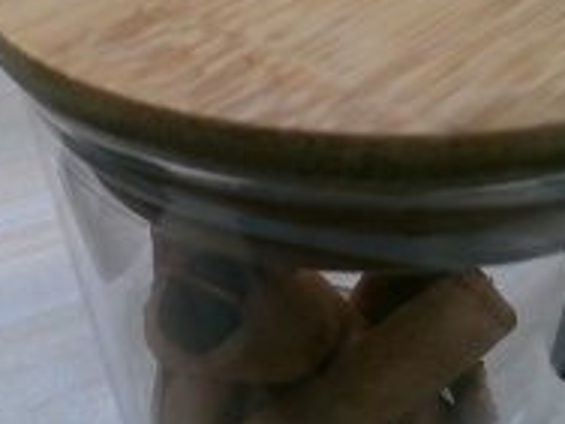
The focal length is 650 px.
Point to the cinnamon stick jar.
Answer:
(338, 311)

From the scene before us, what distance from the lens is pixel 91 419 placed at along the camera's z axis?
120mm

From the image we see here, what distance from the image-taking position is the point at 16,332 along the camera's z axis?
134mm

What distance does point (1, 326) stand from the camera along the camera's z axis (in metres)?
0.135

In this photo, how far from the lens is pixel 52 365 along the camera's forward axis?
129mm

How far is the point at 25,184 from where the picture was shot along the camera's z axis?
0.170 meters

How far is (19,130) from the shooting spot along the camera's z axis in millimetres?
188

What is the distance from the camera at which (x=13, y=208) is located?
0.163m
